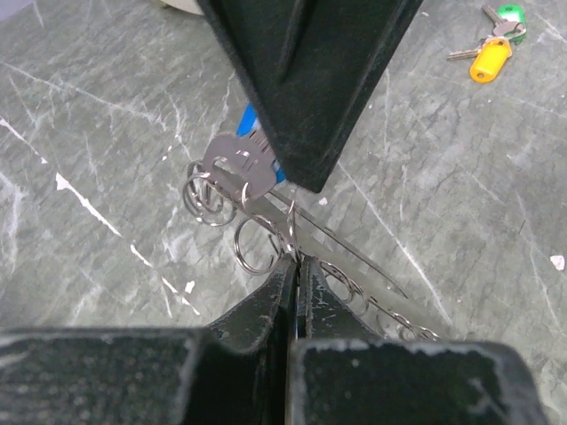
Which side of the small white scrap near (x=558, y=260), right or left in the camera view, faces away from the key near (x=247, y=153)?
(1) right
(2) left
(1) right
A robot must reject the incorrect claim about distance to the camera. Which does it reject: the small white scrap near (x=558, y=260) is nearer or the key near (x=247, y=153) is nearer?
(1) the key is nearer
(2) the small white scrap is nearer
(2) the small white scrap is nearer
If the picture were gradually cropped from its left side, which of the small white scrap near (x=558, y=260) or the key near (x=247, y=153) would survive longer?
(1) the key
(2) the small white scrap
(2) the small white scrap
